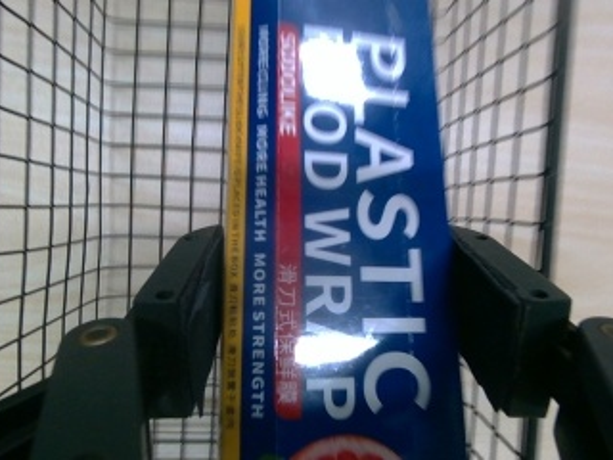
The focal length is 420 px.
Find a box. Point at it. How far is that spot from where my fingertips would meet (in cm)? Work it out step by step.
Where the fingertips would meet: pixel (326, 257), depth: about 11.4 cm
Box: pixel (340, 382), depth: about 6.9 cm
Ahead = object depth - fingertip depth = 6.9 - 11.4 = -4.5 cm
Right of the fingertips: about -0.1 cm
Down from the fingertips: about 1.8 cm
Straight-line distance = sqrt(ahead^2 + right^2 + down^2) = sqrt((-4.5)^2 + (-0.1)^2 + 1.8^2) = 4.8 cm
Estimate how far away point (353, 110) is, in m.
0.081
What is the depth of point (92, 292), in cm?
17.9
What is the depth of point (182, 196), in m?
0.180
